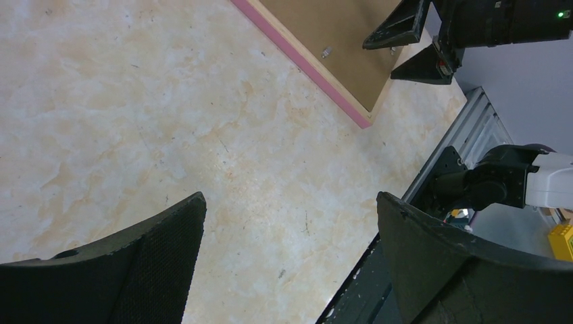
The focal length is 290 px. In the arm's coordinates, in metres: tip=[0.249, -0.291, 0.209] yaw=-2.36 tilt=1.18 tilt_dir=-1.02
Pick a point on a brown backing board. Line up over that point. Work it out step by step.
Brown backing board: pixel (333, 23)
Going straight down, the gripper lands at: (205, 219)
Offset right in the image ≈ 0.162 m
Offset up in the image ≈ 0.294 m
Image right, in the arm's axes = (cos(yaw), sin(yaw)) = (cos(-2.36), sin(-2.36)) = (-0.710, -0.704)
Image up, in the arm's axes = (-sin(yaw), cos(yaw)) = (0.704, -0.710)
Move = offset right × image right + offset up × image up = 0.162 × (-0.710, -0.704) + 0.294 × (0.704, -0.710) = (0.092, -0.323) m
Target = tip + move = (0.249, -0.291) + (0.092, -0.323) = (0.341, -0.614) m
Distance to move = √(0.092² + (-0.323)²) = 0.336 m
Lined up to begin with (within 0.02 m)? 0.336 ≥ 0.02, so no
